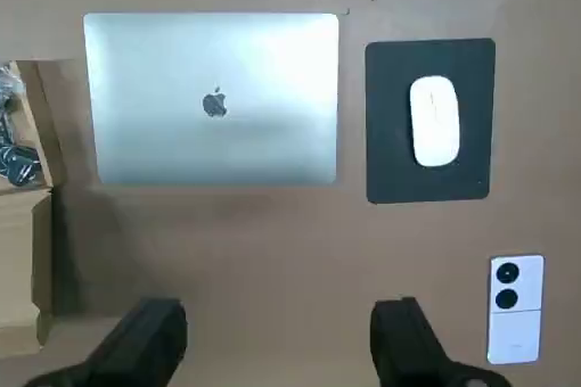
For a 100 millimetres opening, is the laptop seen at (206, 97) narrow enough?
No.
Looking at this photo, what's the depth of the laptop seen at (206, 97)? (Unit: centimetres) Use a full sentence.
In this image, the depth of the laptop seen at (206, 97) is roughly 54.6 centimetres.
